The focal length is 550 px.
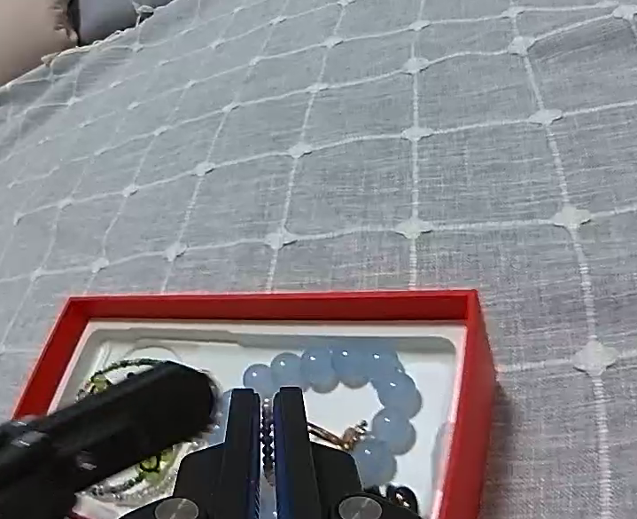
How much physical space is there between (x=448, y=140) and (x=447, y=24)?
0.135 metres

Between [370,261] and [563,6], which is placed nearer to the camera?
[370,261]

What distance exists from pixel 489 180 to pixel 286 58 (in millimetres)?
232

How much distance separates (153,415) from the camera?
0.120 metres

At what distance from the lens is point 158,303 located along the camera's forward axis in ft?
0.681

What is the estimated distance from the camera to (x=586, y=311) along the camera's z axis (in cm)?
19.2

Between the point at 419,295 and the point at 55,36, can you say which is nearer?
the point at 419,295

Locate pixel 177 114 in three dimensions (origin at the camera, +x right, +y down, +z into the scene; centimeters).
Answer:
(-11.7, -12.3, 43.7)

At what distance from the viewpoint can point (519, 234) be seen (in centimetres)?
22.7

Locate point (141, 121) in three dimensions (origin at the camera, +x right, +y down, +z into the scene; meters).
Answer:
(-0.157, -0.124, 0.460)

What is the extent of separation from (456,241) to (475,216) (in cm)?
1.7

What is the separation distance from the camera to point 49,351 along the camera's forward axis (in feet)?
0.711

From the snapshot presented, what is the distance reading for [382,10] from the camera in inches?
16.32

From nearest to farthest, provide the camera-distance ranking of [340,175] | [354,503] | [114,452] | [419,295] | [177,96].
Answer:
[354,503] → [114,452] → [419,295] → [340,175] → [177,96]

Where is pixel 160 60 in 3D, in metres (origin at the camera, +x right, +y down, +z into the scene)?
(-0.167, -0.216, 0.547)

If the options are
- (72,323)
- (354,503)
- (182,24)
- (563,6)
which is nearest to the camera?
(354,503)

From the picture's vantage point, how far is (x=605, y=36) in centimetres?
27.1

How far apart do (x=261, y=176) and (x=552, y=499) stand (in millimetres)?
239

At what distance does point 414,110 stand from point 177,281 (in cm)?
16.8

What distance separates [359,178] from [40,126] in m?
0.479

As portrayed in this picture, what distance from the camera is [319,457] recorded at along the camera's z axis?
0.095 m

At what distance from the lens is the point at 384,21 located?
0.398 meters

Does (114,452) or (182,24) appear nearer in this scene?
(114,452)
